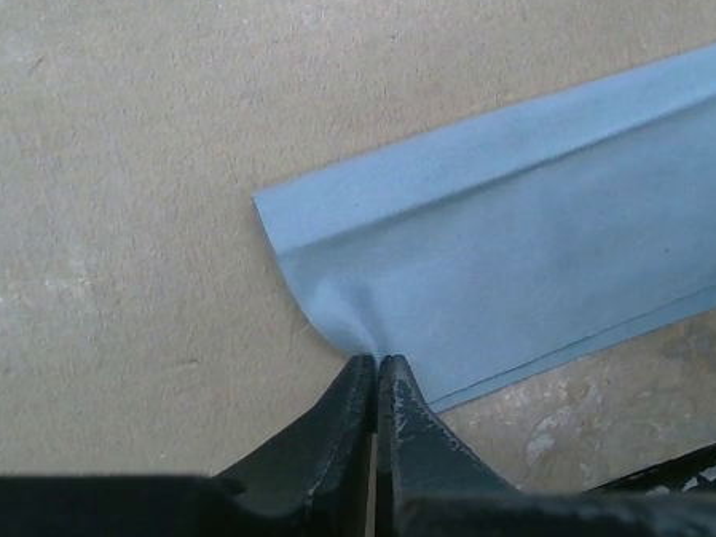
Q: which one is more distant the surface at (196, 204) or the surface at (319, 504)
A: the surface at (196, 204)
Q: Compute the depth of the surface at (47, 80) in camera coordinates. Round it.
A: 15 cm
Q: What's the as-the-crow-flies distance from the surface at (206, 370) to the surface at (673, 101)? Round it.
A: 14 cm
